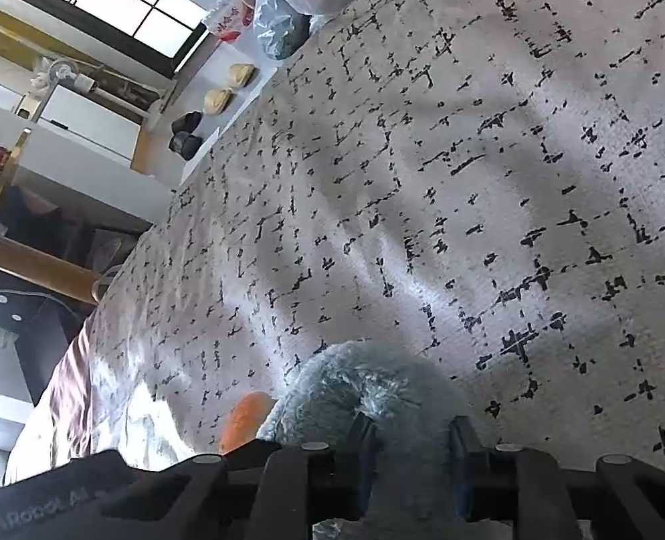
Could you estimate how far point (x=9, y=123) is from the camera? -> 150 centimetres.
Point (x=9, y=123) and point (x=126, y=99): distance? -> 149 centimetres.
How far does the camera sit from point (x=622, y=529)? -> 6 centimetres.
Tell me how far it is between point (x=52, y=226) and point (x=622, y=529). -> 175 centimetres.
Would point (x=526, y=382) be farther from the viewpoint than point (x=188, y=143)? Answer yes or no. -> No.
